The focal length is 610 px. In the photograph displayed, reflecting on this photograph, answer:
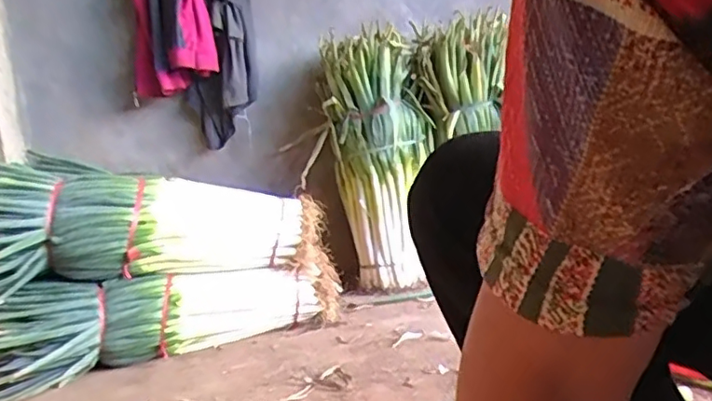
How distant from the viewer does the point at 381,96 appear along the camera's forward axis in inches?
70.35

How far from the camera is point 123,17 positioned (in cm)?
159.2

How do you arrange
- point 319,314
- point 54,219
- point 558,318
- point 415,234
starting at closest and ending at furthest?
point 558,318 → point 415,234 → point 54,219 → point 319,314

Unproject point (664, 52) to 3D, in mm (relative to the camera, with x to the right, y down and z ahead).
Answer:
(92, -44, 182)

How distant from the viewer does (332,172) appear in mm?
1891

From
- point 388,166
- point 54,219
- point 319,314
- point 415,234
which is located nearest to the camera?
point 415,234

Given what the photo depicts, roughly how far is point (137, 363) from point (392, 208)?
826 millimetres

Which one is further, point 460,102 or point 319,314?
point 460,102

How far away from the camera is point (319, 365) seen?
1.32 m

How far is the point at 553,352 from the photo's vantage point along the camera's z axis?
271mm

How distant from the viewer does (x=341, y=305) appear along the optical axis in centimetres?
163.9

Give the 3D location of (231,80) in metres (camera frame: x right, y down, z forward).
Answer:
(-0.377, -0.363, 1.843)

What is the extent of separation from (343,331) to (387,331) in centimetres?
11.9

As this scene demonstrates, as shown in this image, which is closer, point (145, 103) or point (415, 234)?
point (415, 234)

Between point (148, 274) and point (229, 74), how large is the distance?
2.209 feet

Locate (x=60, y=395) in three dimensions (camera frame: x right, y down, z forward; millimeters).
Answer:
(-655, 432, 1346)

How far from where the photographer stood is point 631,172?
0.673ft

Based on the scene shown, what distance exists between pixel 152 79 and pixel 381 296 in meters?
0.92

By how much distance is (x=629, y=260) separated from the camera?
22.0cm

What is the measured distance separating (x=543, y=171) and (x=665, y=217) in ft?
0.14

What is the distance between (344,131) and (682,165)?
1622mm

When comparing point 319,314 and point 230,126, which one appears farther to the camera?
point 230,126

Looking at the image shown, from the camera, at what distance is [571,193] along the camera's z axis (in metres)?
0.22
